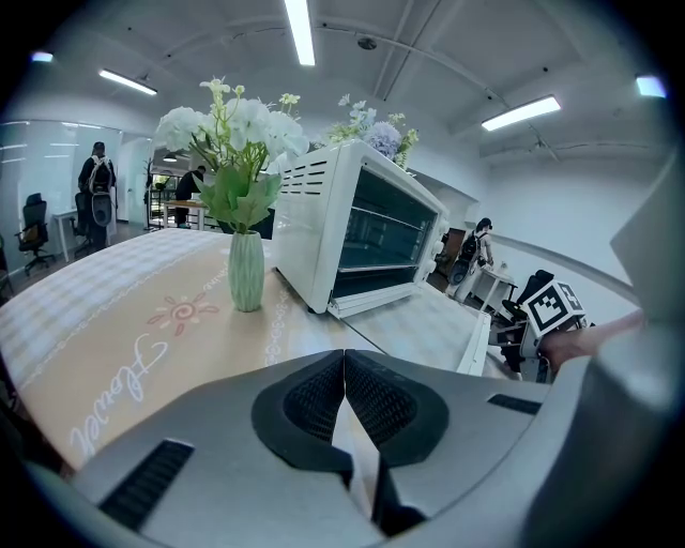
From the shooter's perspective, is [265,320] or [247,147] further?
[265,320]

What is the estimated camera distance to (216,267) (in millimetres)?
360

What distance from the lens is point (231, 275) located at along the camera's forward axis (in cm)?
21.4

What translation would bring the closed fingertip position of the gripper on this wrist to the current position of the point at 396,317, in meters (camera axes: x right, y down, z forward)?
(0.113, 0.045, 0.231)

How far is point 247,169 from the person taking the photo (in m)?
0.14

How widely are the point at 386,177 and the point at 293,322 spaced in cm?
27.6

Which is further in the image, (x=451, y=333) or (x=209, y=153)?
(x=451, y=333)

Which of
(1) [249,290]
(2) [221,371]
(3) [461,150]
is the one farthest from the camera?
(3) [461,150]

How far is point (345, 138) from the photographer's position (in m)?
0.26

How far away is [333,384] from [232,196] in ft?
0.64

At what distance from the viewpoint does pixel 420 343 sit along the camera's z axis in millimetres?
272

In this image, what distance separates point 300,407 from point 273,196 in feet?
0.68

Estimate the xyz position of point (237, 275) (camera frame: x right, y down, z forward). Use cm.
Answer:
(-15.3, 0.4, 21.2)

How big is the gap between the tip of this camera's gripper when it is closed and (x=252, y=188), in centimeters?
17.9

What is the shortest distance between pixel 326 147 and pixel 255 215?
0.14 m

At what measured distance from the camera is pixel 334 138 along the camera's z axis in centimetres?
26.7

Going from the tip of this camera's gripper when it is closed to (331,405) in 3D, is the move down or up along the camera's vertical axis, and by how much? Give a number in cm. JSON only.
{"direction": "down", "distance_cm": 3.0}

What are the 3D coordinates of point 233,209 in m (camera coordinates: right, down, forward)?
(-0.120, -0.071, 0.154)

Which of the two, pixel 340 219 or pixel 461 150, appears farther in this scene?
pixel 461 150

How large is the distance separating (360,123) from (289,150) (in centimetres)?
21.6

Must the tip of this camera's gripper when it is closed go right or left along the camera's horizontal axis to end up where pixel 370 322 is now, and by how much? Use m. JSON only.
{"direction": "right", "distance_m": 0.048}

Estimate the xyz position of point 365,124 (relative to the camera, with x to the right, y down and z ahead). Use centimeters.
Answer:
(4.3, -27.2, 23.3)

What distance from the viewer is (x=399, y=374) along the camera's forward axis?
0.242 feet

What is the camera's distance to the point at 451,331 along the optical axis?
1.070 ft

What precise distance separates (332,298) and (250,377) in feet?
0.64

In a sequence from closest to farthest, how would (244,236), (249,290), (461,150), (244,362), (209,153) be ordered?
1. (209,153)
2. (244,362)
3. (244,236)
4. (249,290)
5. (461,150)

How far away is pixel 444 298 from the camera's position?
52.0cm
